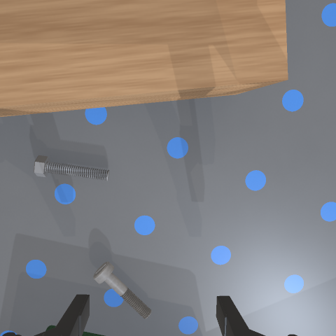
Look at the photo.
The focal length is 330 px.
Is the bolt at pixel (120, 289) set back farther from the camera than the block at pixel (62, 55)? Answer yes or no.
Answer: yes
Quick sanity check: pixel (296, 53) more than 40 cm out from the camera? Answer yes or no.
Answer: no
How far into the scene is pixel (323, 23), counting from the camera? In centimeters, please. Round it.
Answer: Estimated at 17 cm.
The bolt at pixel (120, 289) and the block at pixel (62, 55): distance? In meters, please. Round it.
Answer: Around 0.12 m, point to point.
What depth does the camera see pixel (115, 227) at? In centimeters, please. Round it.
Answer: About 18 cm.
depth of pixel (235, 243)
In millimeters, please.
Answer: Maybe 181 mm.
